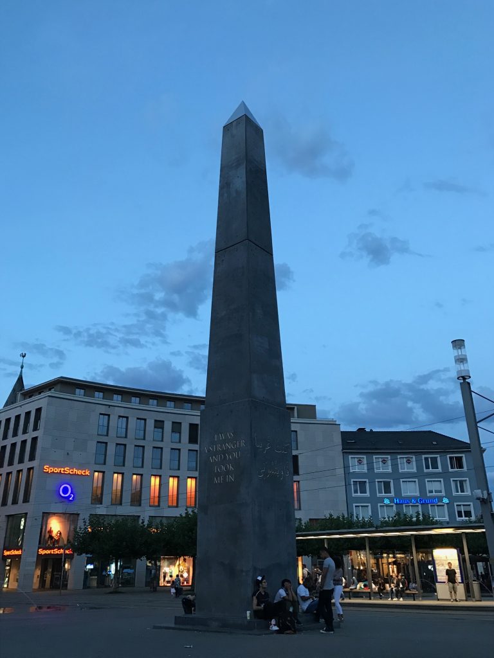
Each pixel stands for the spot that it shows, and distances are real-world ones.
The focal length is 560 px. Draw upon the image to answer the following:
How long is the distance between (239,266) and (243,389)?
3706 millimetres

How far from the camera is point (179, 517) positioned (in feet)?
189

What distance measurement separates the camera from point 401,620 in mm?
16438

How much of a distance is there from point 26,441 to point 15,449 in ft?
9.12

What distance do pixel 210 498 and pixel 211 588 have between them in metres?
2.08

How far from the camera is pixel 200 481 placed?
14.5 m

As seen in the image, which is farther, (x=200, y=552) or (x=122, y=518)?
(x=122, y=518)

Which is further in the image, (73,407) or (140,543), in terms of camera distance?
(73,407)

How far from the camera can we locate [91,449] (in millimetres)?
59688

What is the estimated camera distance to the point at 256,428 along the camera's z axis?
46.5 ft

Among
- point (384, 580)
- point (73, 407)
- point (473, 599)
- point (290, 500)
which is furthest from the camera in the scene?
point (73, 407)

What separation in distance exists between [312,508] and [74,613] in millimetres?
49299

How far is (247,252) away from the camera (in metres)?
16.2

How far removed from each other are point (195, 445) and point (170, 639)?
185 feet

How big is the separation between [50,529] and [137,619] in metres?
44.3

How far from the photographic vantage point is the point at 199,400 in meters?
70.1

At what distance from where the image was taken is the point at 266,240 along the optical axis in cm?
1727

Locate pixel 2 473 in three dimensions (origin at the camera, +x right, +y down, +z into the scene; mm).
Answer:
(-26713, 15803, 61750)

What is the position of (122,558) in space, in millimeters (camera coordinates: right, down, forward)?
(-11353, 20975, 51469)

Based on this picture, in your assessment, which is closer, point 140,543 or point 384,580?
point 384,580

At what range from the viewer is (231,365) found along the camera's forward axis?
1526cm

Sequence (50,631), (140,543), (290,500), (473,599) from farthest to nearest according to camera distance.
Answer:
(140,543)
(473,599)
(290,500)
(50,631)

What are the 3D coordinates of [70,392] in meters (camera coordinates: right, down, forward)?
(-19.81, 7.11, 63.31)
